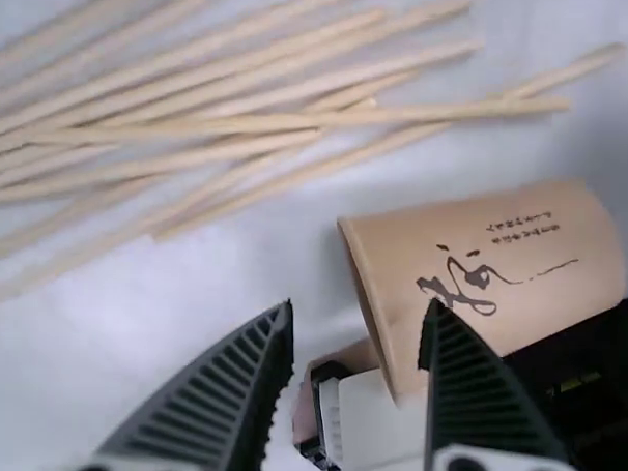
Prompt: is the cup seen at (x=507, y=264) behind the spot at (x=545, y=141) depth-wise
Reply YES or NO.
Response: NO

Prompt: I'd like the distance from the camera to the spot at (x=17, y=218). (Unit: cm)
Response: ~19.6 centimetres

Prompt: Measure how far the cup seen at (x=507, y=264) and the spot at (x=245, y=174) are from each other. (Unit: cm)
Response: ~10.3 centimetres

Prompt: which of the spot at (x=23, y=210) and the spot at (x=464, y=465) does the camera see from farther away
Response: The spot at (x=23, y=210)

